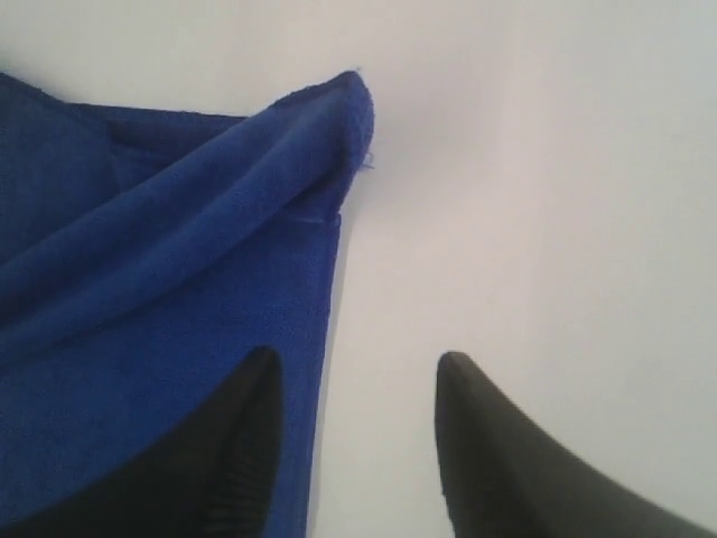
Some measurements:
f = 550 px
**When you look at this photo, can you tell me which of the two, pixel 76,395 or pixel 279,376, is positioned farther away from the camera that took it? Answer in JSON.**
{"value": "pixel 76,395"}

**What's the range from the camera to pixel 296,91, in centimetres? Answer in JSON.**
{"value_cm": 23.8}

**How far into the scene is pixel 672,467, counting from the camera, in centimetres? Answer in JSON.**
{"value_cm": 20.6}

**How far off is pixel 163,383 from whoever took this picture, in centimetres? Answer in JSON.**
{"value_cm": 22.9}

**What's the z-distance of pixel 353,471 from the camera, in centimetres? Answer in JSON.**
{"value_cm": 22.6}

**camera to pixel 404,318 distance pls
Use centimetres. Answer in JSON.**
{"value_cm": 22.7}

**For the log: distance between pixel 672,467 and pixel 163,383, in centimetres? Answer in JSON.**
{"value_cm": 19.9}

